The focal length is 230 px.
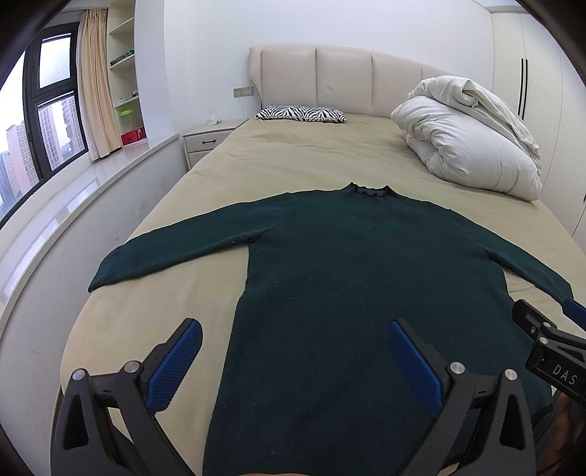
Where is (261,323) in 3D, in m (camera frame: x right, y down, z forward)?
(-0.037, 0.081, 0.250)

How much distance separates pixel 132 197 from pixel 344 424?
147.5 centimetres

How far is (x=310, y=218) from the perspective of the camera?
0.395 m

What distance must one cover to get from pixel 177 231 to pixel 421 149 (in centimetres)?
90.8

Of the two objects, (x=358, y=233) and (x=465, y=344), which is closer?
(x=465, y=344)

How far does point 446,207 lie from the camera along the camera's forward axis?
1.537 feet

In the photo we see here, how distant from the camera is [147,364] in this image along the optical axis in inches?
2.68

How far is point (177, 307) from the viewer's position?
270 mm

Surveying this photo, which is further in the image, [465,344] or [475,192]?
[475,192]

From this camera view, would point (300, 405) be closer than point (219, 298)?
Yes

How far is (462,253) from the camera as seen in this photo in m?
0.328

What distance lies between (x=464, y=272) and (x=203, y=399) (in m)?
0.415

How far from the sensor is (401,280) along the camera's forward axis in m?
0.287

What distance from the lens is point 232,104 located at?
1.608 m

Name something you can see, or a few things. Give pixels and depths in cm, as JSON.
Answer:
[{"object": "beige bed", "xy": [293, 161], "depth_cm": 64.4}, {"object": "rolled white duvet", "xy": [465, 136], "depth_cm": 47.7}, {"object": "nightstand", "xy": [209, 141], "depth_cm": 152.3}, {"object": "zebra-print pillow", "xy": [302, 114], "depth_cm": 124.1}, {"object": "dark green long-sleeved sweater", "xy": [352, 278], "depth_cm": 29.4}]

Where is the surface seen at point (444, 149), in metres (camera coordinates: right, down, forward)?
(0.484, -0.332, 0.540)

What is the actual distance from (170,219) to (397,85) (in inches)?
73.52

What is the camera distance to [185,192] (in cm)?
51.8
